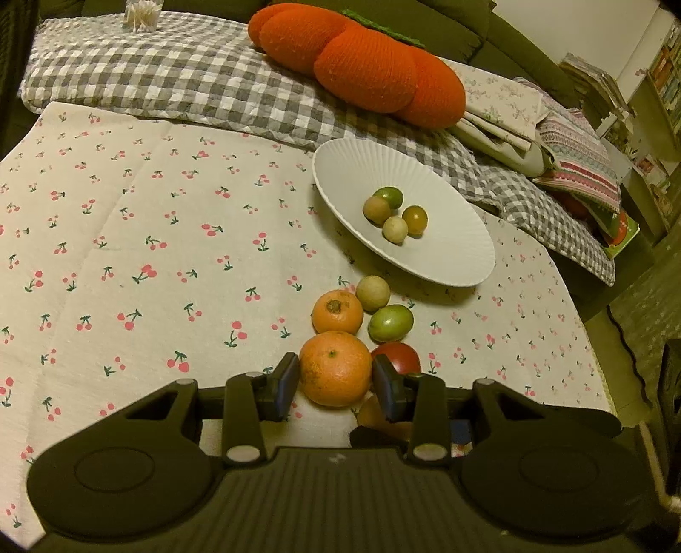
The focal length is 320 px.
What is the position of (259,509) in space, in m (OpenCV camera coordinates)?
(-0.014, 0.039, 0.045)

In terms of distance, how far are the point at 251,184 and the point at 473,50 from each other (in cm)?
84.6

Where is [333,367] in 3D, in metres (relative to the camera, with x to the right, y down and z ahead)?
(-0.001, 0.038, 0.145)

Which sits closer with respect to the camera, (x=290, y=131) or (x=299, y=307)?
(x=299, y=307)

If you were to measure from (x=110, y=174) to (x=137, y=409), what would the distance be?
0.792 ft

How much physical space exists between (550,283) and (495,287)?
156 mm

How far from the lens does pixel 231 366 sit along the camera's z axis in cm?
17.4

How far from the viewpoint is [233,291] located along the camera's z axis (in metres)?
0.205

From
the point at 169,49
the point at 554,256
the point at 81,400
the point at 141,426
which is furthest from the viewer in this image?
the point at 554,256

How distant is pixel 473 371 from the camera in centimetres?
24.3

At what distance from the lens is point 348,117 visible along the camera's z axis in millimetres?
358

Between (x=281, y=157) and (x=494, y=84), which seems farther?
(x=494, y=84)

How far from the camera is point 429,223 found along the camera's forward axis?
344 millimetres

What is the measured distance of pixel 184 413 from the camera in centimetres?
7.7

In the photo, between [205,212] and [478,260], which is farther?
[478,260]

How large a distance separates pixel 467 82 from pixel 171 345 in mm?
741

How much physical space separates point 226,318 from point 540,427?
178 millimetres

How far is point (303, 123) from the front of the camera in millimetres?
330

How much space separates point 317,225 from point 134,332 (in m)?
0.173

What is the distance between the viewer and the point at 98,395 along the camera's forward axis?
12.8 cm

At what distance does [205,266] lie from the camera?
20.8cm

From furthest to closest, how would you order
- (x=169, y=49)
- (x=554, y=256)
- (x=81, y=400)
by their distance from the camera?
1. (x=554, y=256)
2. (x=169, y=49)
3. (x=81, y=400)

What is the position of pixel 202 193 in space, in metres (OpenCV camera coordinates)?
(-0.114, -0.079, 0.246)
